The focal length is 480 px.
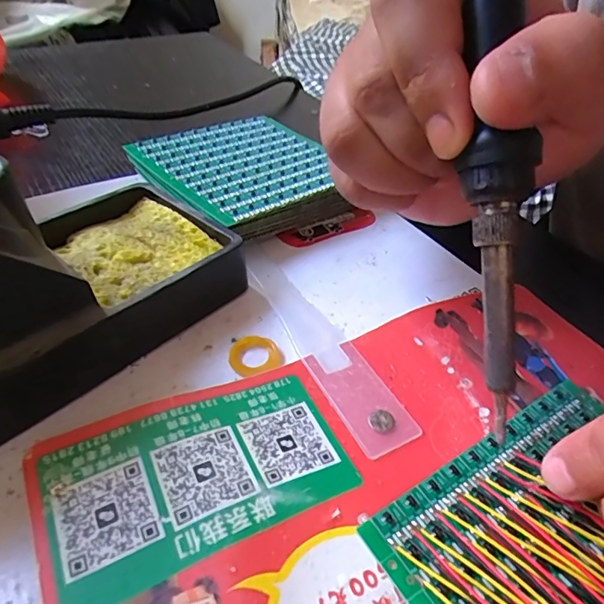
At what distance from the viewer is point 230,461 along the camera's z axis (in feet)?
0.453

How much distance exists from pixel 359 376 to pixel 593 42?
0.374 feet

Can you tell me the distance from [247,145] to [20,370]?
178 millimetres

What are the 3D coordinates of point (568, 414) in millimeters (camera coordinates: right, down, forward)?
(88, 37, 158)

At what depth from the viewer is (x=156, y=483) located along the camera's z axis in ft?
0.431

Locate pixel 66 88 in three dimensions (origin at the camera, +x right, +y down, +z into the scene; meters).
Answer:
(-0.187, -0.170, 0.384)

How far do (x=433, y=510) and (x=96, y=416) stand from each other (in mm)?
108

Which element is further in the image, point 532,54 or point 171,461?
point 171,461

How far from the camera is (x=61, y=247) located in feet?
0.655

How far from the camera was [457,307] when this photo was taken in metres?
0.194

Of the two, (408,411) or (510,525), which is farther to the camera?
(408,411)

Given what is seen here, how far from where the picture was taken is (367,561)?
123mm

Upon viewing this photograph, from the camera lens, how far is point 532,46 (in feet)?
0.379

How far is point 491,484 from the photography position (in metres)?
0.138

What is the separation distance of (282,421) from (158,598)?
0.058 meters

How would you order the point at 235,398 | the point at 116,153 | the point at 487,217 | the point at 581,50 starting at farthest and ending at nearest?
the point at 116,153, the point at 235,398, the point at 487,217, the point at 581,50

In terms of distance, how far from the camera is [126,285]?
18.0cm

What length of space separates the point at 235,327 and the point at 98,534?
0.288ft

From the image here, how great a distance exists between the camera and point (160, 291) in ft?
0.552

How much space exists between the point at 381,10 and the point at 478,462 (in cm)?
13.0

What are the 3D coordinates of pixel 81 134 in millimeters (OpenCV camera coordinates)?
(-147, -111, 321)

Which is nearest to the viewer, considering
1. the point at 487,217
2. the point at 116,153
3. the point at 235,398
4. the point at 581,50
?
the point at 581,50

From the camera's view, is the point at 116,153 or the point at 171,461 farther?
the point at 116,153
